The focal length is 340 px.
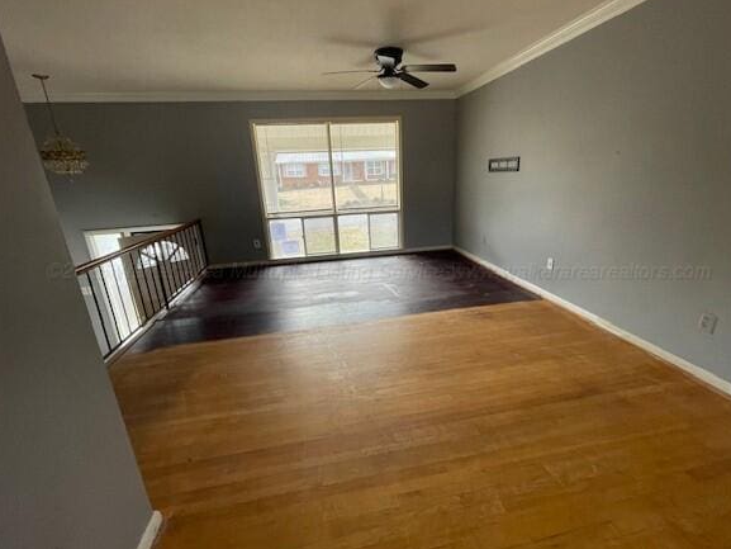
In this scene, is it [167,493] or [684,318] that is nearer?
[167,493]

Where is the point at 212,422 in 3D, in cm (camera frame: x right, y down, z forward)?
(-90, 88, 203)

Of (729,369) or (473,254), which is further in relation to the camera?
(473,254)

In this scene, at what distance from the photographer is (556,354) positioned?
2495mm

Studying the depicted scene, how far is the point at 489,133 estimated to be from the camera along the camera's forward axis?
14.2ft

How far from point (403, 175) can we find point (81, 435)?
5003 mm

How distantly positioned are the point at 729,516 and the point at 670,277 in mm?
1507

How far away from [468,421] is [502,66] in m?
3.89

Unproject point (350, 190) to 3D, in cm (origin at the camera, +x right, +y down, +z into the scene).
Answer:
(-23, -134, 537)

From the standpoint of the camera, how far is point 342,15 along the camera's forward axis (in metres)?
2.50

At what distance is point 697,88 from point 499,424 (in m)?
2.33

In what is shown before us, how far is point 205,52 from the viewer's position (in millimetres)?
3136

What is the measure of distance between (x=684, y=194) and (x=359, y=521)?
2692mm

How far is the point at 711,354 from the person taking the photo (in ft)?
6.72

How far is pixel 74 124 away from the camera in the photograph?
4.56 meters

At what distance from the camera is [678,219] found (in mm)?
2153

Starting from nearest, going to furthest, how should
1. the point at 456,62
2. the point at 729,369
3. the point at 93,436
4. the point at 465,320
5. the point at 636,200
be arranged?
1. the point at 93,436
2. the point at 729,369
3. the point at 636,200
4. the point at 465,320
5. the point at 456,62

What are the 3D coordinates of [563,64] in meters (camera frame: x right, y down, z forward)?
(1.80, -1.91, 2.97)

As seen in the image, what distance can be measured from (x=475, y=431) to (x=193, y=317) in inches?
117

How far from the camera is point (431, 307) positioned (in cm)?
347

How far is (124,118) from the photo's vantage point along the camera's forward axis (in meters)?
4.60

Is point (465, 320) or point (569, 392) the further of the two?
point (465, 320)

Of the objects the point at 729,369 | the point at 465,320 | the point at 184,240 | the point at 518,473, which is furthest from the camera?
the point at 184,240
